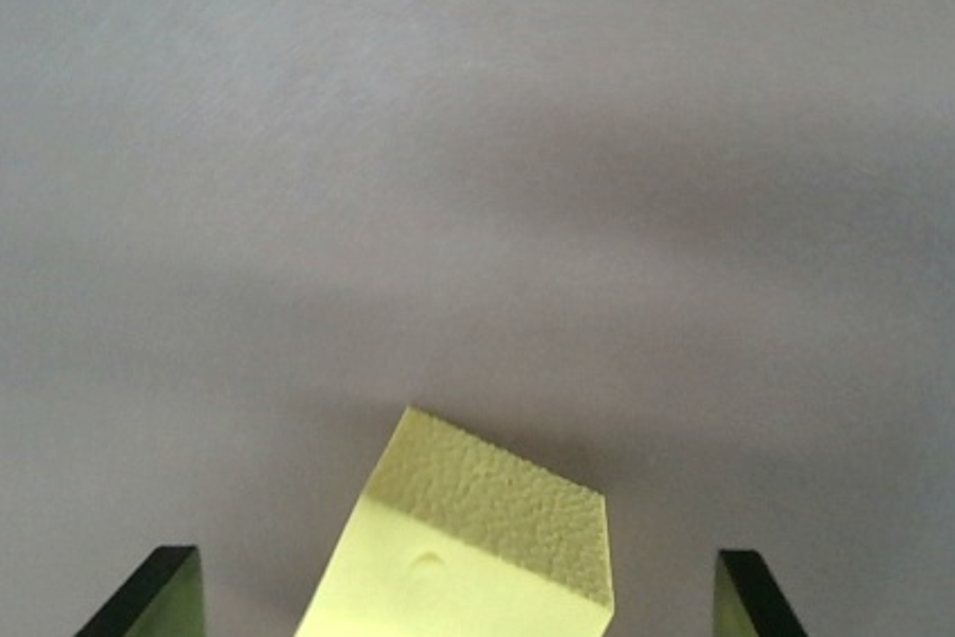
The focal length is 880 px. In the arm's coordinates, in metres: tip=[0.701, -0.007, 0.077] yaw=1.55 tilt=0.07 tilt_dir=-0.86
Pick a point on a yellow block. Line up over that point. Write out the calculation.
Yellow block: pixel (463, 604)
Where the gripper would land: (470, 545)
Offset right in the picture ≈ -0.002 m
Offset up in the picture ≈ -0.012 m
Picture right, in the arm's axes = (cos(yaw), sin(yaw)) = (cos(1.55), sin(1.55)) = (0.021, 1.000)
Picture up, in the arm's axes = (-sin(yaw), cos(yaw)) = (-1.000, 0.021)
Move = offset right · picture right + offset up · picture up = -0.002 · (0.021, 1.000) + (-0.012) · (-1.000, 0.021) = (0.012, -0.002) m
Goal = tip + move = (0.701, -0.007) + (0.012, -0.002) = (0.713, -0.009) m
Length of the move = √(0.012² + (-0.002)²) = 0.012 m
Already lined up (within 0.02 m)? 0.012 < 0.02, so yes
